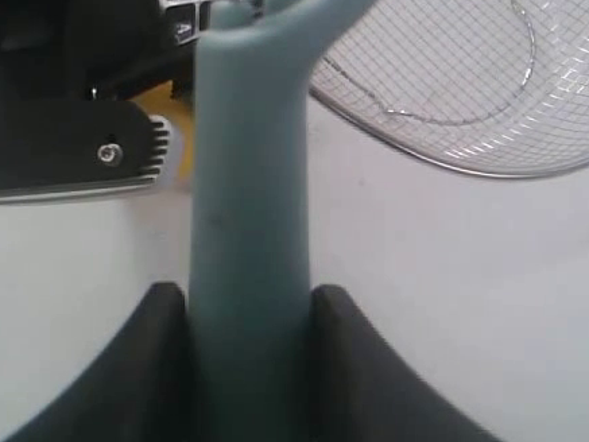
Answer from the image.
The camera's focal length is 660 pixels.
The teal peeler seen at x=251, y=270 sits 104 millimetres from the camera.
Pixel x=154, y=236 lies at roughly 333 millimetres from the camera.
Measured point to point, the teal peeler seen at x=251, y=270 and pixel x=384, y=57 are 286 millimetres apart.
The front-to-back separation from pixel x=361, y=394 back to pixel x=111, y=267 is 242 millimetres.
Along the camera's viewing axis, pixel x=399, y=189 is 355 millimetres out.
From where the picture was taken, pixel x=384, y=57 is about 366 millimetres away.
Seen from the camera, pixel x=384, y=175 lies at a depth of 356 millimetres.
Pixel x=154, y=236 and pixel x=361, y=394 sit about 261 millimetres from each other.
